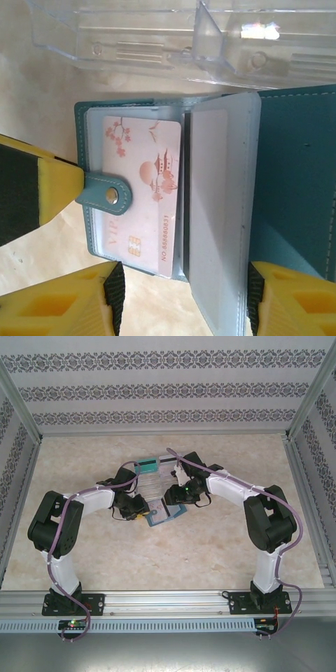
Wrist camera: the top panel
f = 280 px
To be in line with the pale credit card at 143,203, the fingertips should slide 2.3 cm left.
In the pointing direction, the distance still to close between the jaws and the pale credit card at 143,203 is 6.2 cm.
